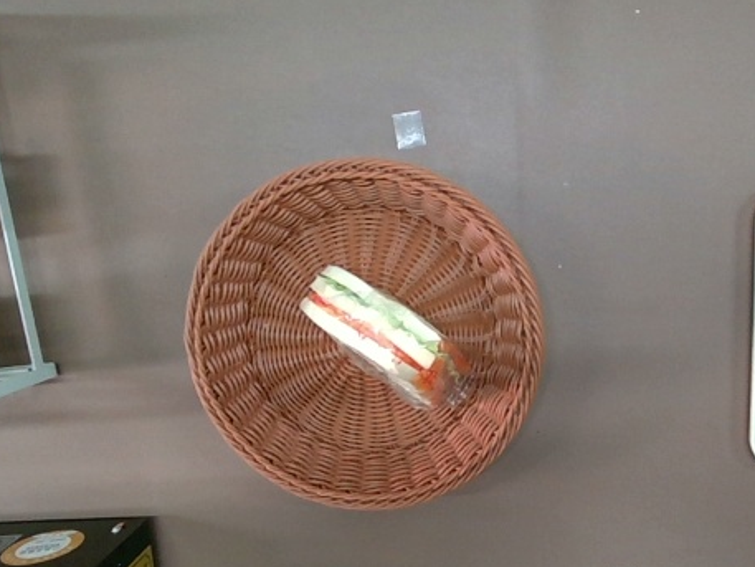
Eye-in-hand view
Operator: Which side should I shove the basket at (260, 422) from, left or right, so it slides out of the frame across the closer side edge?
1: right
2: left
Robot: 1
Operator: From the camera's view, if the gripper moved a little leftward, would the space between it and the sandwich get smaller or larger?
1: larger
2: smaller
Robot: 2
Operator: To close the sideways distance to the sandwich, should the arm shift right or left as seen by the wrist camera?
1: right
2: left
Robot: 2
